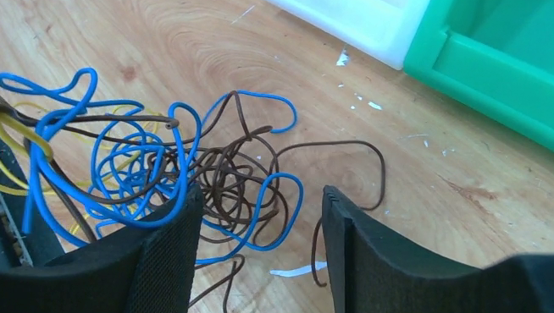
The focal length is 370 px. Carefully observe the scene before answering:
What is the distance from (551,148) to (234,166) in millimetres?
166

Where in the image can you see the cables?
(143,158)

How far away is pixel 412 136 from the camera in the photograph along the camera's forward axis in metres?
0.21

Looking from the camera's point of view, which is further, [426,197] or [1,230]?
[1,230]

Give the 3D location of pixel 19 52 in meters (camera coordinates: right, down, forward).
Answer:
(-0.253, -0.102, 0.353)

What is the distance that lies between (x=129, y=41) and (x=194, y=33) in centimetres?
6.4

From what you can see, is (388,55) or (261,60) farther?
(261,60)

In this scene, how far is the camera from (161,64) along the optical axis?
0.950 ft

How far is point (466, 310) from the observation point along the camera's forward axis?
4.4 cm

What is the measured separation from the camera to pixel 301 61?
0.826 feet

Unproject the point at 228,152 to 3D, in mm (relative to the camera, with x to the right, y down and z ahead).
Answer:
(-31, -3, 230)

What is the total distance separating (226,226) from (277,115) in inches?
3.09

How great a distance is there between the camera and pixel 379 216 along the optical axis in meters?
0.20

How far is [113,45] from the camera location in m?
0.32

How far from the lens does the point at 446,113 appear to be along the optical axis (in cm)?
20.9

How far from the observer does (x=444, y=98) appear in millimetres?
212

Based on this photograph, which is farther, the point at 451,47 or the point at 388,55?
the point at 388,55

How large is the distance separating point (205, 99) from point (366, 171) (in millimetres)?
127
